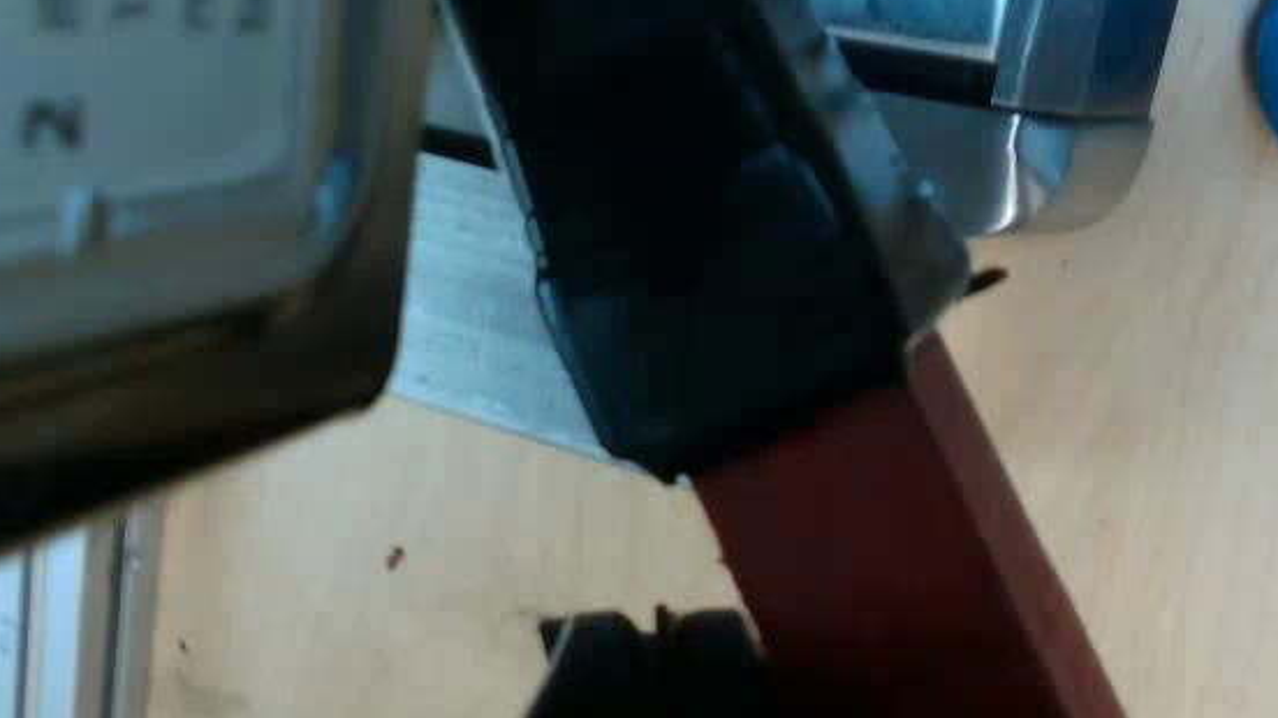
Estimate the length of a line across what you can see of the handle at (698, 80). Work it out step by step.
Actual size ≈ 2.3 cm
Edge pixels: (505, 170), (818, 26)
Size in pixels = √((818 - 505)² + (170 - 26)²) = 345 px
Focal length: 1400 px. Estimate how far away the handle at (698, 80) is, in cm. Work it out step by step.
Depth = focal length × actual size / size in pixels = 1400 × 2.3 / 345 = 9.3 cm
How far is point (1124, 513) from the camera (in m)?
0.28
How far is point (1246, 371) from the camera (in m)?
0.26
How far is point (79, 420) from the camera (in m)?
0.06
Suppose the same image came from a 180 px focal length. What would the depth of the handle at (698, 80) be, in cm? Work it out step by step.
Depth = focal length × actual size / size in pixels = 180 × 2.3 / 345 = 1.2 cm
